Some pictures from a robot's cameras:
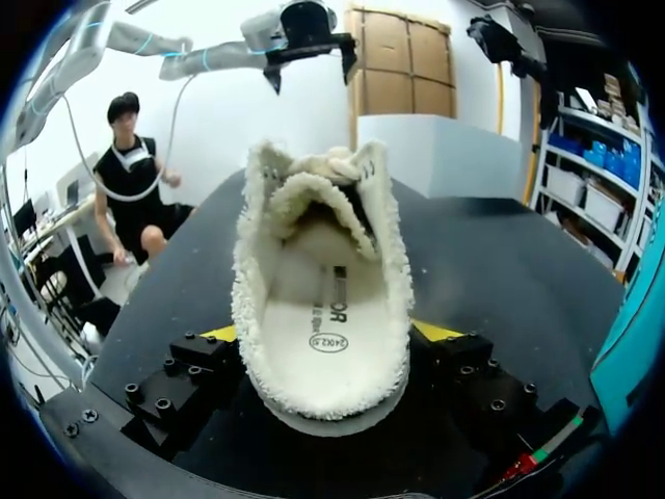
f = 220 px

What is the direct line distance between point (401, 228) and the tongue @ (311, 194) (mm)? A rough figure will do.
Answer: Around 151 millimetres.
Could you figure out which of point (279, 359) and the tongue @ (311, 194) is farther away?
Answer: The tongue @ (311, 194), I'd say.
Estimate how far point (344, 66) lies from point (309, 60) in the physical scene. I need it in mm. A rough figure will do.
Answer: It's about 1333 millimetres.
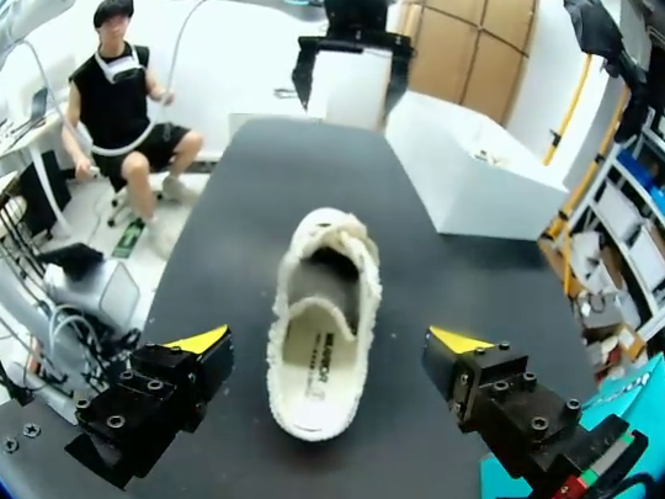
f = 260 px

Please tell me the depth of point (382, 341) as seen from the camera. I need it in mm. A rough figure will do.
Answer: I'd estimate 265 millimetres.
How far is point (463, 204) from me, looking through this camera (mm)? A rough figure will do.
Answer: I'd estimate 361 millimetres.
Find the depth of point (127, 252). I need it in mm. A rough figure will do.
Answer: Point (127, 252) sits about 1096 millimetres away.
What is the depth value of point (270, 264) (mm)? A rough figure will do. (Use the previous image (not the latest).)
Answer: Looks like 107 millimetres.
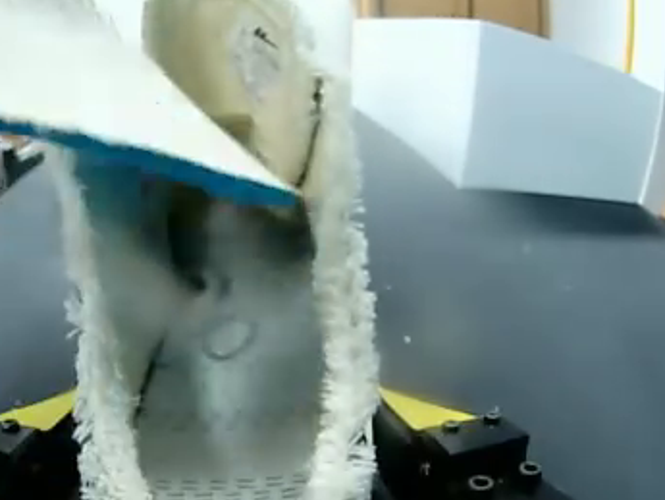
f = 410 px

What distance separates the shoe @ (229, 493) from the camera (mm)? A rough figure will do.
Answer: It's about 87 millimetres away.
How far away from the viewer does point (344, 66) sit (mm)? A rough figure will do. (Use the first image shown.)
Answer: 199 millimetres or so.
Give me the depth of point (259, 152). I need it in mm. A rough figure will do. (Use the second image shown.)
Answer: Its depth is about 492 millimetres.
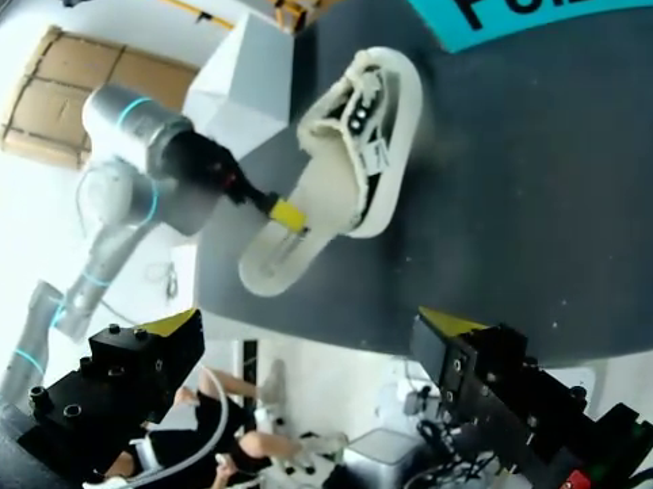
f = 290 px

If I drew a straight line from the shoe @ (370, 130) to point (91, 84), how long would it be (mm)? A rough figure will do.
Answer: Just about 1670 millimetres.
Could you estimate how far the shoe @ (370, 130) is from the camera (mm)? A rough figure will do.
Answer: Looks like 298 millimetres.
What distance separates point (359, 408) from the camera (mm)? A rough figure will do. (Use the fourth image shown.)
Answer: Maybe 1191 millimetres.
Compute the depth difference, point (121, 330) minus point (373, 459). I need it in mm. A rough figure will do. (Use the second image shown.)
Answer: Close to 531 millimetres.
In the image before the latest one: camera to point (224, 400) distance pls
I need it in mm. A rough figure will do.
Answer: Roughly 114 millimetres.
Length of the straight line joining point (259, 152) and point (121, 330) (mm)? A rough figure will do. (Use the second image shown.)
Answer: Close to 850 millimetres.
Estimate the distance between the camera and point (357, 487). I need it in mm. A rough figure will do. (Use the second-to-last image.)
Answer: I'd say 63 millimetres.
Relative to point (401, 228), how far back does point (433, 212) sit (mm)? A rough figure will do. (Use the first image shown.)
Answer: I'd say 42 millimetres.
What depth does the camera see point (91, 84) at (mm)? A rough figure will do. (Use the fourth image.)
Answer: Roughly 989 millimetres from the viewpoint.
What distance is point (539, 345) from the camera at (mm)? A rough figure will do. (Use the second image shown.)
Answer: It's 274 millimetres away.
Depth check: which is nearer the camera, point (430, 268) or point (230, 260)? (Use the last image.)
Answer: Point (430, 268) is closer to the camera.
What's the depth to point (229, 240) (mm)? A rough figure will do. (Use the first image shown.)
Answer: I'd say 224 millimetres.
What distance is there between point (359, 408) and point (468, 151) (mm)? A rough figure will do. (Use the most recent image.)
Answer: Estimated: 1267 millimetres.
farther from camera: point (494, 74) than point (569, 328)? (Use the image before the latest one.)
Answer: Yes
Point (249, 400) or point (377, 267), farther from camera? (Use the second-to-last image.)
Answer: Point (377, 267) lies farther out.
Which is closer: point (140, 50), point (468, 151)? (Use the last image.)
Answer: Point (468, 151) is nearer.
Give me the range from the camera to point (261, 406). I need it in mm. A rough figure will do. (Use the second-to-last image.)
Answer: 114 millimetres, roughly.
